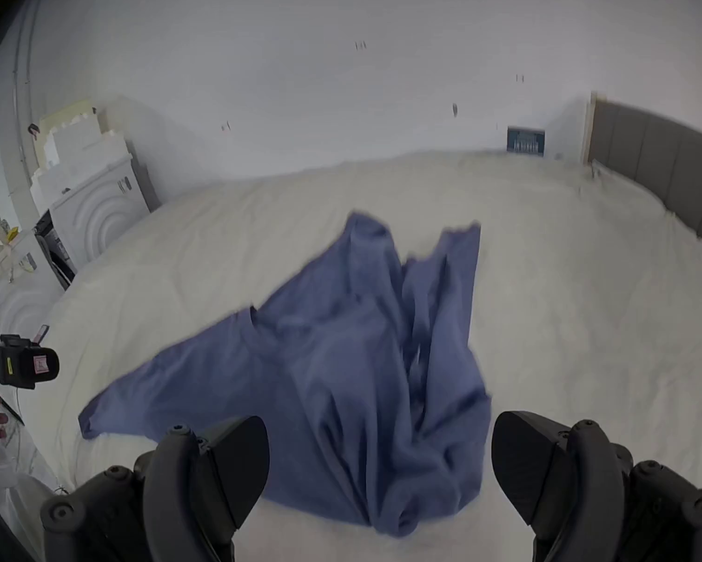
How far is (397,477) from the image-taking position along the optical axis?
0.165 meters

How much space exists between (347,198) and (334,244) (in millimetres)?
231

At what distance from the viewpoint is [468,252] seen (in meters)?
0.369

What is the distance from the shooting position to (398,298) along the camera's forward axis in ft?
1.022

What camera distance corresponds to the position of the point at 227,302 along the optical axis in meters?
0.387

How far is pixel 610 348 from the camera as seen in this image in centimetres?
20.2

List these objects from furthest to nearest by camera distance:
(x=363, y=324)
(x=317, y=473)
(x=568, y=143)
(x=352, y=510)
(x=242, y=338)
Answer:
(x=568, y=143) → (x=242, y=338) → (x=363, y=324) → (x=317, y=473) → (x=352, y=510)

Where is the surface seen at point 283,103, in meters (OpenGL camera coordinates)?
(-0.298, 0.731, -0.922)

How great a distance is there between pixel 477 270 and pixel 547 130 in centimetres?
98.6

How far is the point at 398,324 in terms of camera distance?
0.928 ft

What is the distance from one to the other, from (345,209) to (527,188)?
46.0cm

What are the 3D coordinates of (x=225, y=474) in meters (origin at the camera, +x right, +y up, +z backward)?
(-0.043, -0.061, -0.064)

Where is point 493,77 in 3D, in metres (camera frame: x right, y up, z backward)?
(0.512, 0.796, -0.719)

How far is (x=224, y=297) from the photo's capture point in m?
0.400

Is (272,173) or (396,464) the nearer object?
(396,464)

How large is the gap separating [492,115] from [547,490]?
45.92 inches

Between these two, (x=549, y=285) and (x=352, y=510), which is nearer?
(x=352, y=510)

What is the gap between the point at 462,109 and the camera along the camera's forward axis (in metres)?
0.832

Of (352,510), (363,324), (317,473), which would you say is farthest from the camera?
(363,324)

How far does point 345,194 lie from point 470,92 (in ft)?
2.289

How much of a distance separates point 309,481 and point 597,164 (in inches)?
48.24

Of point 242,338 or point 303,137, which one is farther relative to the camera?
point 303,137

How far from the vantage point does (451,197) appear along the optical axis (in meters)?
0.543
